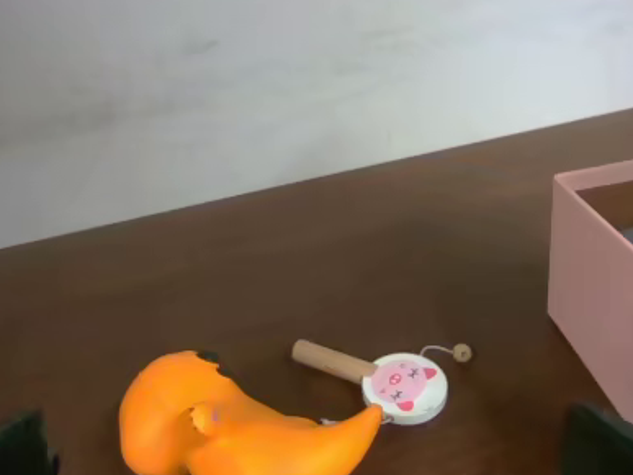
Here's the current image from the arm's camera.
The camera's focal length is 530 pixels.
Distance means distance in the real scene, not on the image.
What's the spatial distance between point <591, 289> and point <61, 246>? No need to be exact.
53cm
Any idea how far point <208, 53> is from point <570, 307>? No need to be exact.
42cm
Any idea how far point <309, 284> is from point <170, 310>? No need to be exact.
12cm
Could you estimate how far point <309, 284> is from the camera? No need to be exact.
44cm
Can you tell me whether point <25, 279> or point <570, 307> is closer to the camera?
Point <570, 307>
How much distance separates the camera from point <61, 246>? No need to be exact.
60cm
Need the closer of point <170, 310> and point <208, 53> to the camera.
Point <170, 310>
